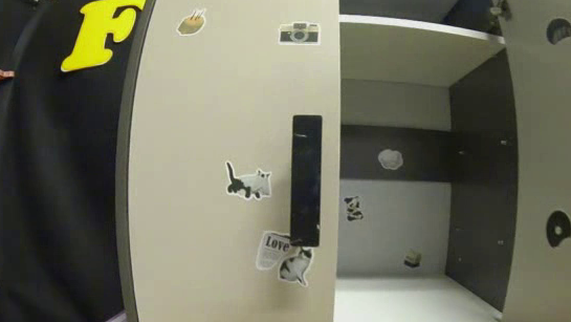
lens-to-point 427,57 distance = 484 millimetres.
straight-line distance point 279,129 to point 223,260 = 174 millimetres.
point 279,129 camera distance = 362 millimetres.
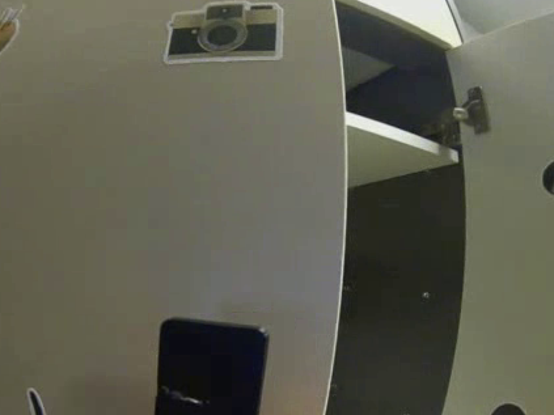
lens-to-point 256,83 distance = 146 millimetres.
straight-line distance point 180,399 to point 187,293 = 44 millimetres.
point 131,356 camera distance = 119 millimetres.
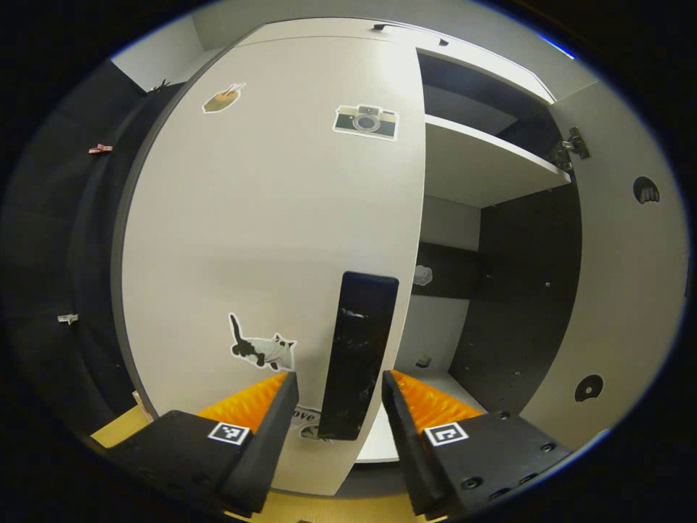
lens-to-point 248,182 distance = 144 millimetres.
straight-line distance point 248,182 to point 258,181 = 8 millimetres.
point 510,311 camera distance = 314 millimetres.
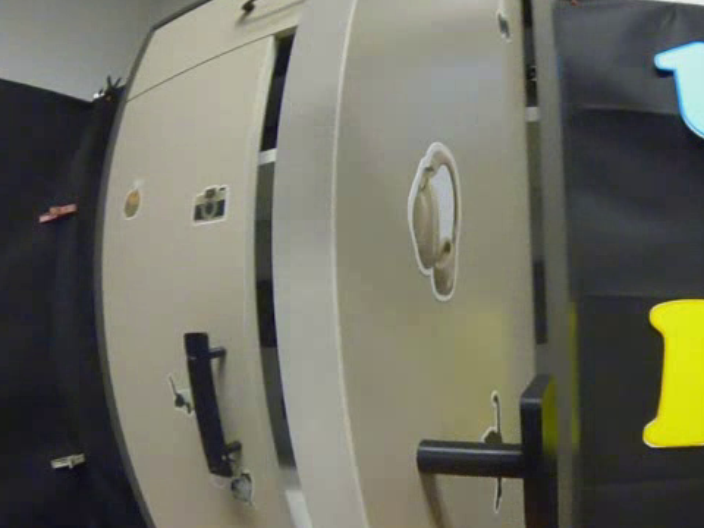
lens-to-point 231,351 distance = 297 millimetres.
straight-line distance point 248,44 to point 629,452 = 612 millimetres.
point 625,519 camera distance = 419 millimetres.
